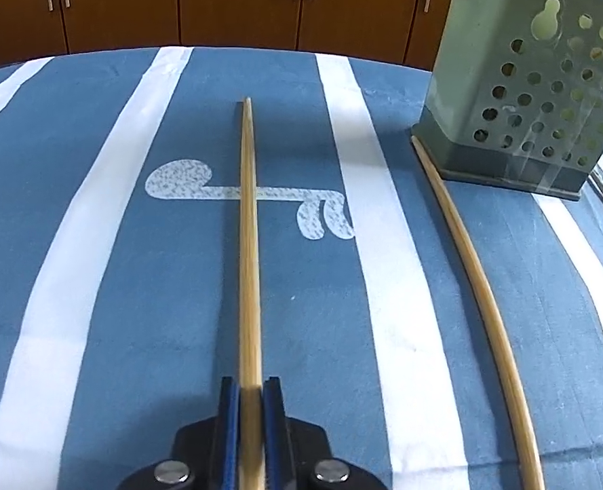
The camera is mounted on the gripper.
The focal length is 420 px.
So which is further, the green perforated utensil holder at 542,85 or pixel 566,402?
The green perforated utensil holder at 542,85.

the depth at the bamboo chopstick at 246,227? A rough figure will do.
About 170mm from the camera.

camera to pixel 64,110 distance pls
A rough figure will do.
232mm or so.

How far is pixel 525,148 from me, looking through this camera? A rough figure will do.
Estimated at 216mm.

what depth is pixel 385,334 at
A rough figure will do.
The camera is 148mm from pixel 385,334.

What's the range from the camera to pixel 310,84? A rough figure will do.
Maybe 287mm.

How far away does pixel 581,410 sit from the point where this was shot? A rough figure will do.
Looks like 135mm.

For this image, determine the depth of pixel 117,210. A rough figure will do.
I'd estimate 174mm.

